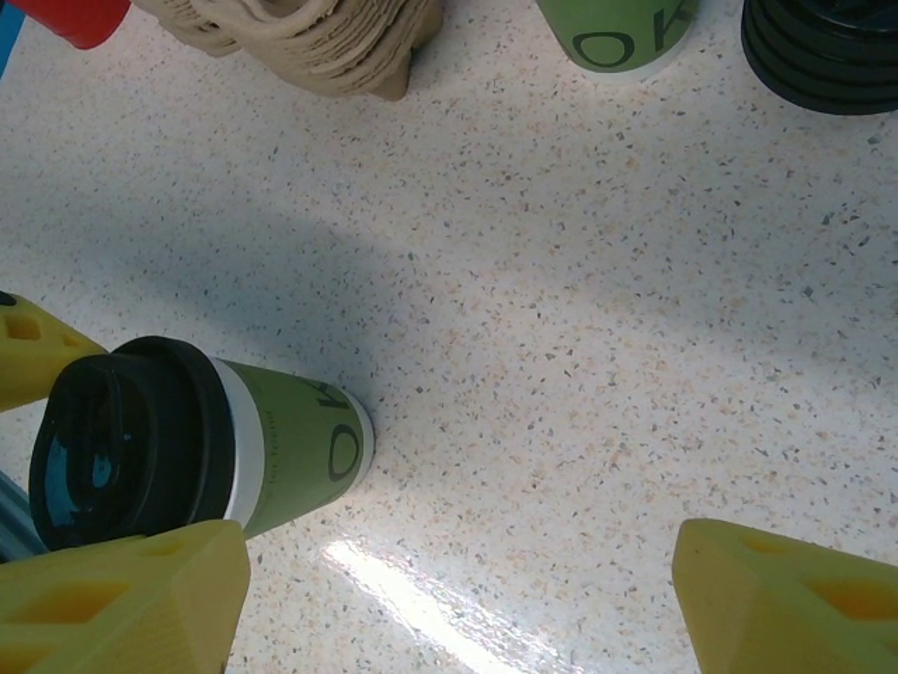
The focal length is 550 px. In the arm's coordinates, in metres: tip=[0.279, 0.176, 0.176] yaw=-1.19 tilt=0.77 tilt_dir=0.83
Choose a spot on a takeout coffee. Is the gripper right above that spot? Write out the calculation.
Takeout coffee: pixel (198, 450)
Where the gripper would land: (605, 496)
Offset right in the picture ≈ -0.115 m
Offset up in the picture ≈ 0.019 m
Picture right, in the arm's axes = (cos(yaw), sin(yaw)) = (cos(-1.19), sin(-1.19)) = (0.372, -0.928)
Picture up, in the arm's axes = (-sin(yaw), cos(yaw)) = (0.928, 0.372)
Move = offset right × picture right + offset up × picture up = -0.115 × (0.372, -0.928) + 0.019 × (0.928, 0.372) = (-0.025, 0.114) m
Goal = tip + move = (0.279, 0.176) + (-0.025, 0.114) = (0.254, 0.290) m
Length of the move = √((-0.025)² + 0.114²) = 0.117 m
Lined up (within 0.02 m)? 0.117 ≥ 0.02, so no
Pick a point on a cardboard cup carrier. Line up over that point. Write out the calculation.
Cardboard cup carrier: pixel (310, 35)
Where the gripper would land: (605, 496)
Offset right in the picture ≈ -0.102 m
Offset up in the picture ≈ 0.202 m
Picture right, in the arm's axes = (cos(yaw), sin(yaw)) = (cos(-1.19), sin(-1.19)) = (0.372, -0.928)
Picture up, in the arm's axes = (-sin(yaw), cos(yaw)) = (0.928, 0.372)
Move = offset right × picture right + offset up × picture up = -0.102 × (0.372, -0.928) + 0.202 × (0.928, 0.372) = (0.150, 0.170) m
Goal = tip + move = (0.279, 0.176) + (0.150, 0.170) = (0.429, 0.346) m
Length of the move = √(0.150² + 0.170²) = 0.227 m
Lined up before moving (within 0.02 m)? 0.227 ≥ 0.02, so no
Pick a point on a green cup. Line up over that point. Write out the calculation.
Green cup: pixel (618, 35)
Where the gripper would land: (605, 496)
Offset right in the picture ≈ 0.025 m
Offset up in the picture ≈ 0.191 m
Picture right, in the arm's axes = (cos(yaw), sin(yaw)) = (cos(-1.19), sin(-1.19)) = (0.372, -0.928)
Picture up, in the arm's axes = (-sin(yaw), cos(yaw)) = (0.928, 0.372)
Move = offset right × picture right + offset up × picture up = 0.025 × (0.372, -0.928) + 0.191 × (0.928, 0.372) = (0.187, 0.048) m
Goal = tip + move = (0.279, 0.176) + (0.187, 0.048) = (0.466, 0.224) m
Length of the move = √(0.187² + 0.048²) = 0.193 m
Lined up before moving (within 0.02 m)? 0.193 ≥ 0.02, so no
